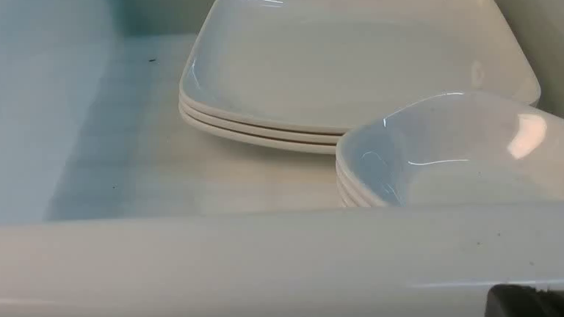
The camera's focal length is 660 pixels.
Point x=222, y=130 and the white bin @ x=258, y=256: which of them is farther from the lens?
Point x=222, y=130.

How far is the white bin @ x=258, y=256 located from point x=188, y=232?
18 millimeters.

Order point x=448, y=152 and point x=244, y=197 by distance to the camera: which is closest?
Point x=448, y=152.

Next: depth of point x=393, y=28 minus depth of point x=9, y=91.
166 millimeters.

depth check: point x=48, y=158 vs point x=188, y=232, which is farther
Point x=48, y=158.

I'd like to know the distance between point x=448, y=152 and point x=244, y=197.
123 millimeters.

